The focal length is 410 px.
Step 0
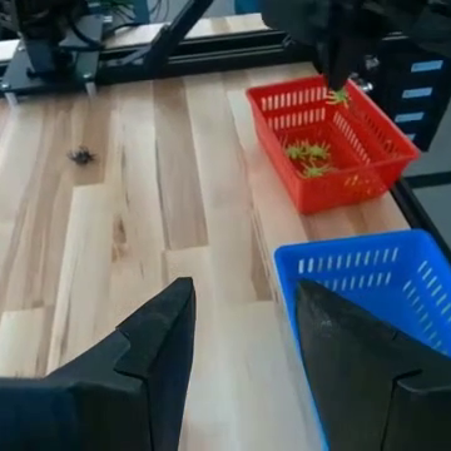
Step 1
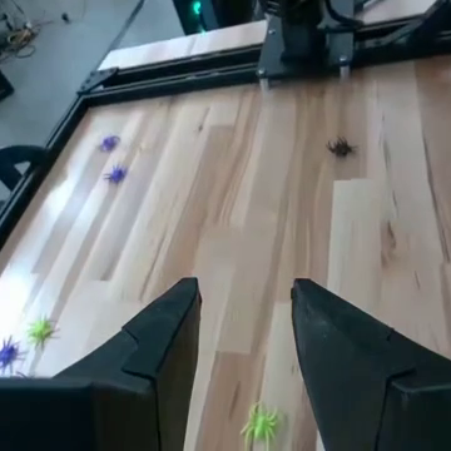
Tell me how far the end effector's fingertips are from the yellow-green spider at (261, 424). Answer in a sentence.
The distance separating the yellow-green spider at (261, 424) from the fingertips is 0.229 m.
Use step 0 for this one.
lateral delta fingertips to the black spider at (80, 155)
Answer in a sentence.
The left/right displacement of the black spider at (80, 155) relative to the tool tip is 0.162 m left.
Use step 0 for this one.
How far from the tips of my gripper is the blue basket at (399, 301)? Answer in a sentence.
The blue basket at (399, 301) sits 0.249 m from the gripper's fingertips.
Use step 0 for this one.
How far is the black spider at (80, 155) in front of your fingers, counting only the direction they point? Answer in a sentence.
The black spider at (80, 155) lies ahead of the gripper tips, along the gripper axis, by 0.363 m.
